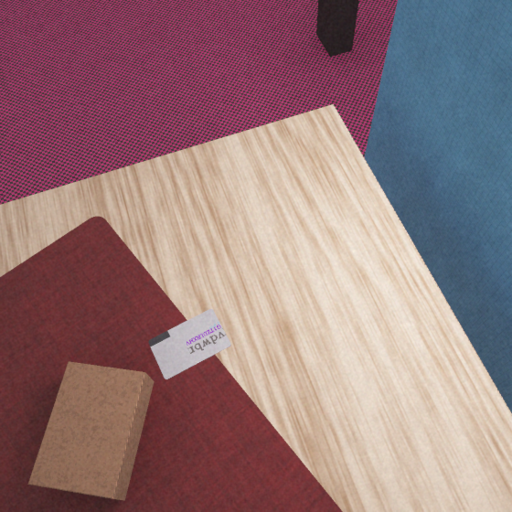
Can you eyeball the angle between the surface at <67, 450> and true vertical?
90°
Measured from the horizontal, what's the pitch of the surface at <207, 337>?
0°
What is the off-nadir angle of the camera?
28°
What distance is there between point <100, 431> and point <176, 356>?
0.12 metres
